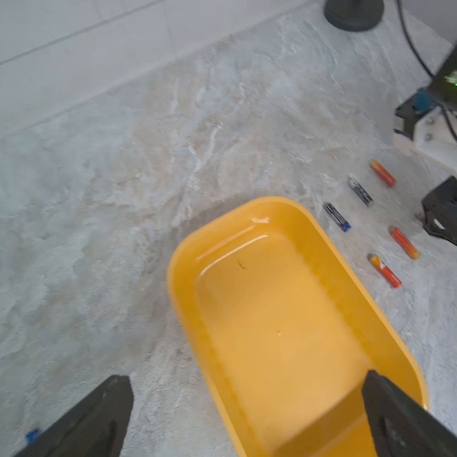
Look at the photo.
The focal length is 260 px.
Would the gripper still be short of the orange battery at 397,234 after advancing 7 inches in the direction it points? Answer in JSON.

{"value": true}

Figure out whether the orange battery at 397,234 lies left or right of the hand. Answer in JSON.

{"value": "right"}

